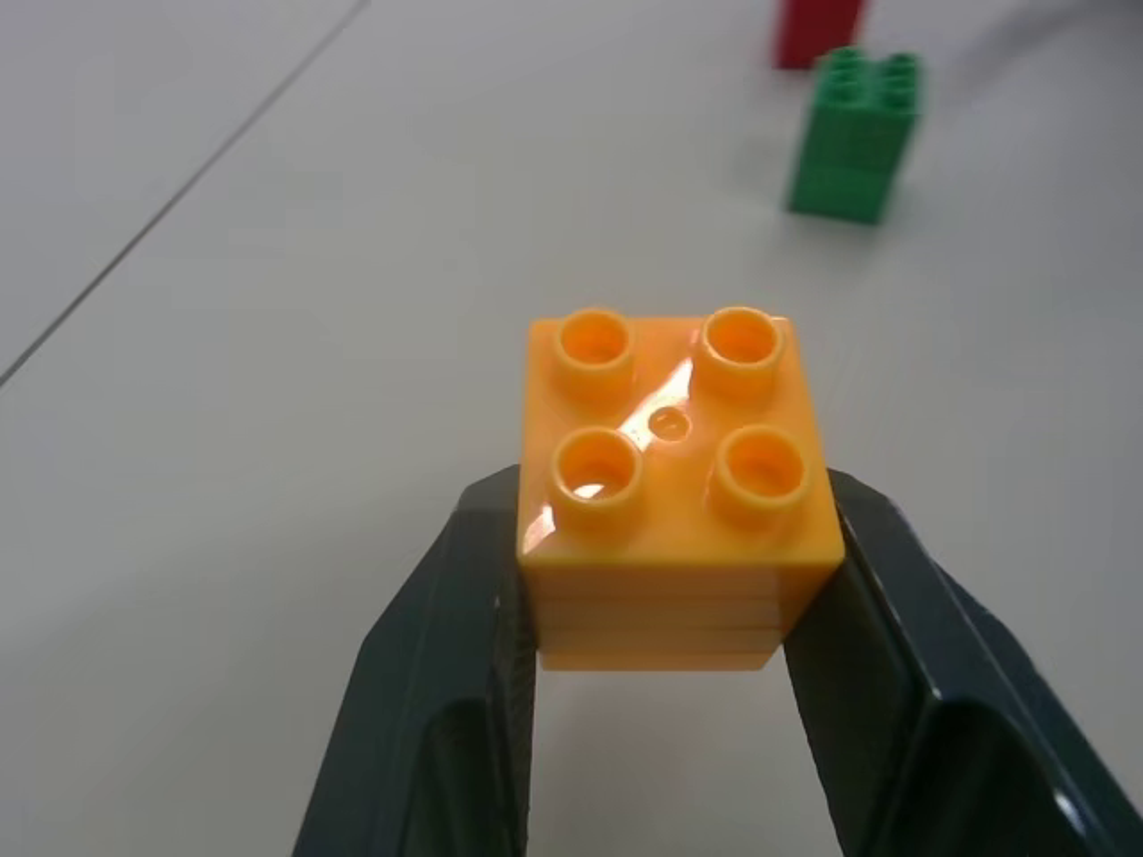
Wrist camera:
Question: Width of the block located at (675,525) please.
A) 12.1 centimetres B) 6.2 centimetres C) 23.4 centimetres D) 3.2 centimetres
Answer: D) 3.2 centimetres

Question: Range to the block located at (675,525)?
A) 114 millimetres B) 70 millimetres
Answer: B) 70 millimetres

